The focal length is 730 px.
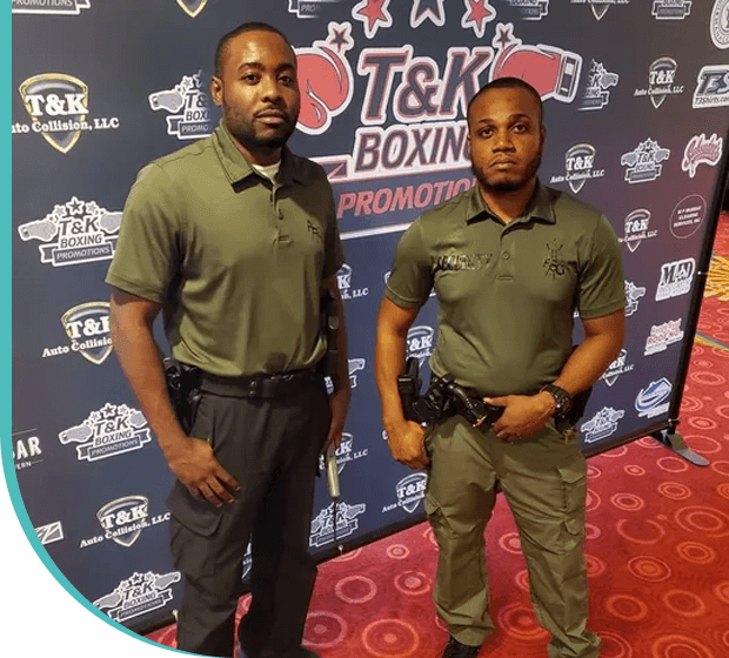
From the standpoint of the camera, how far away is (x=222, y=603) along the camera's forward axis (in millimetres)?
2010

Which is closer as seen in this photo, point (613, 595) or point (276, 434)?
point (276, 434)

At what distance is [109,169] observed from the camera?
199 centimetres

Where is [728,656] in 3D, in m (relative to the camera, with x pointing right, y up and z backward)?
(1.24, -1.12, -2.48)

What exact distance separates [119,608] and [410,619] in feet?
3.35

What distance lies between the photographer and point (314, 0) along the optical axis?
217 centimetres

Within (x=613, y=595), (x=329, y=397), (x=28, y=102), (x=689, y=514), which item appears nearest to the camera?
(x=28, y=102)

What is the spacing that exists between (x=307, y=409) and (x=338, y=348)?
0.20 meters

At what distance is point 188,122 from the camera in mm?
2061

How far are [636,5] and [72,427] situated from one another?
2.61 m

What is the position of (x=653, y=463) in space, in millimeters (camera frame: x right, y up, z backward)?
(1477, -689, -3711)

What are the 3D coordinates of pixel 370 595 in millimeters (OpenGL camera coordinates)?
(25, -1010, -2750)

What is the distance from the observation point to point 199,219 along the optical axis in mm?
1705

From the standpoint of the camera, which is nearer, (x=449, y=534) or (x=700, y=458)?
(x=449, y=534)

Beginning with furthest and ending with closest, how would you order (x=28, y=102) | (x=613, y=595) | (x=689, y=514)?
(x=689, y=514), (x=613, y=595), (x=28, y=102)

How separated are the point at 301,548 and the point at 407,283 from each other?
851 millimetres

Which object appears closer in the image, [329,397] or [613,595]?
[329,397]

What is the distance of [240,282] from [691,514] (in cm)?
253

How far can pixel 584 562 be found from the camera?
7.25ft

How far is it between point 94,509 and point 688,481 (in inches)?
108

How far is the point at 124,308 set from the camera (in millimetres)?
1722

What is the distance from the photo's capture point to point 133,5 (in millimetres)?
1879

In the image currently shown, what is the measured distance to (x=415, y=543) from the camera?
10.1 feet
